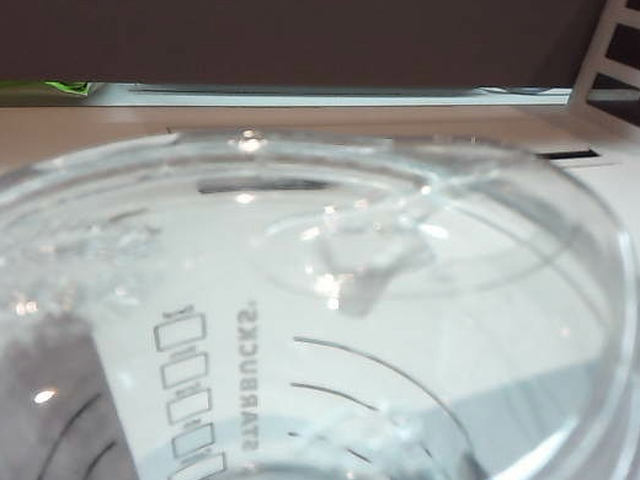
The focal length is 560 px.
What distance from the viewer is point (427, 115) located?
54.7 centimetres

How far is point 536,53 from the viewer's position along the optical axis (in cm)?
56.8

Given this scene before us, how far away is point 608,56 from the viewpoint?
56.9 cm

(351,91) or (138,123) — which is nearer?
(138,123)

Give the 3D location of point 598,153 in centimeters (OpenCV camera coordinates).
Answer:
(25.8, -8.0, 51.9)

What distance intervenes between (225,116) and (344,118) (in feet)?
0.351

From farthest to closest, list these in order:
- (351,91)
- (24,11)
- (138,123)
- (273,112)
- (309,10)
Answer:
(351,91), (273,112), (309,10), (138,123), (24,11)

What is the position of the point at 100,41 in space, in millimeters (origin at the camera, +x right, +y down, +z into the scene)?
(-155, -140, 402)

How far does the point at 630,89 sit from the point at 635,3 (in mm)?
80

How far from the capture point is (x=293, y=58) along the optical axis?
0.469 meters

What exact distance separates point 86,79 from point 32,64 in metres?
0.036

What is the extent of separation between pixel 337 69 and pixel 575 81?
283 millimetres

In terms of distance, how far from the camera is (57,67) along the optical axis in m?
0.400

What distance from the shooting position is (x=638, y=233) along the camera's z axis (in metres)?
0.384

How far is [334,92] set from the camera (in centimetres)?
54.0

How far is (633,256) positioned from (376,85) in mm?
275

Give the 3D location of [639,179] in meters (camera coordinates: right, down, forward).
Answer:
(0.271, -0.052, 0.476)

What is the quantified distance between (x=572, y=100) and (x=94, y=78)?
1.584ft

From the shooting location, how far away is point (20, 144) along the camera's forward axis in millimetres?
361

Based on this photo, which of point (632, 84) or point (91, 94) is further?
point (632, 84)

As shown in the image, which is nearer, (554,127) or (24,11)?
(24,11)

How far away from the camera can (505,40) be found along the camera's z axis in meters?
0.545

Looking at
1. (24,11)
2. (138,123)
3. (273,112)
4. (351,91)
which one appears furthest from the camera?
(351,91)
